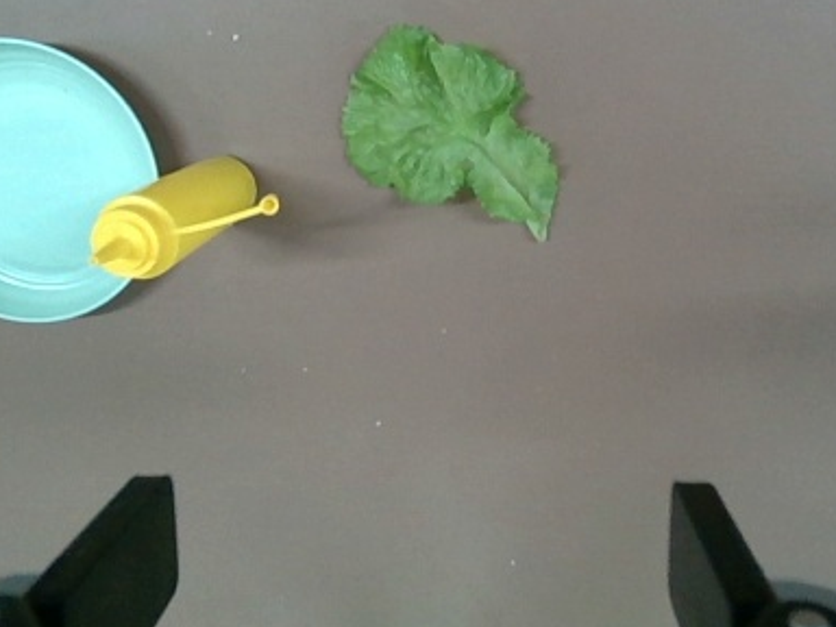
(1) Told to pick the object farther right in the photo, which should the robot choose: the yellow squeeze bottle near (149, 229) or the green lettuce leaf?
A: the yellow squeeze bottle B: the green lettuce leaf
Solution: B
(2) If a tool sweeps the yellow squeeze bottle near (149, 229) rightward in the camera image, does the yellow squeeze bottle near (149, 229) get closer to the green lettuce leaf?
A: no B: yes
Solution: B
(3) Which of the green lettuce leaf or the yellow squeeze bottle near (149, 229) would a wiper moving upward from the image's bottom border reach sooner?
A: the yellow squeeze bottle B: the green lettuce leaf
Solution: A
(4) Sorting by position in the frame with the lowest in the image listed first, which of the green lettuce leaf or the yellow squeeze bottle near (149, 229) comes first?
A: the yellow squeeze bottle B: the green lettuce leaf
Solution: A
